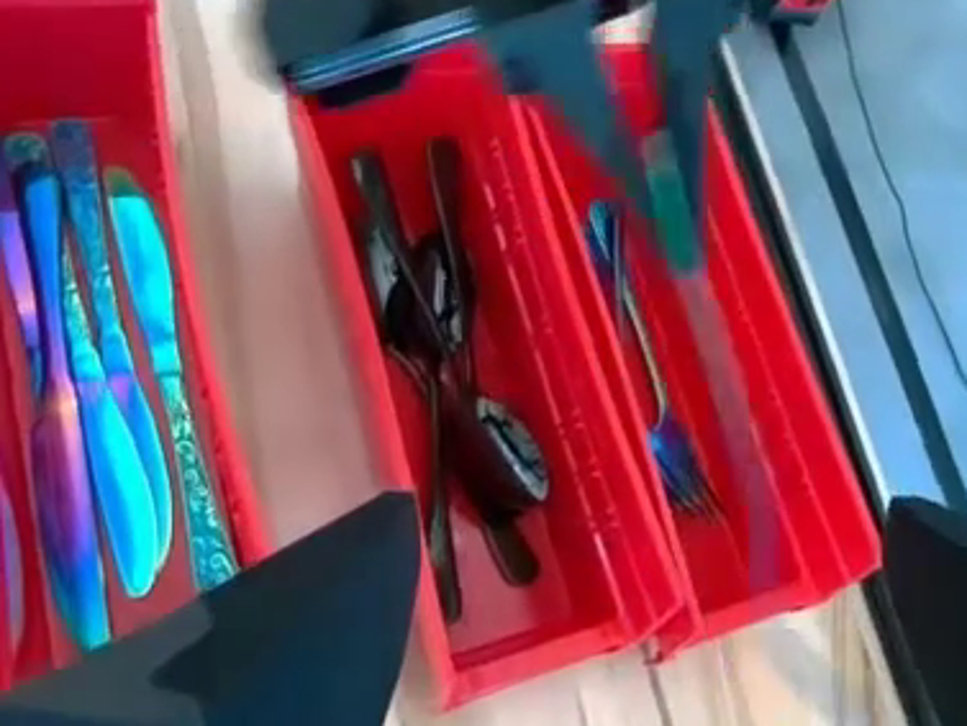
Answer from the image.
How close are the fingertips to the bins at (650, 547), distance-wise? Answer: 24.6 centimeters.
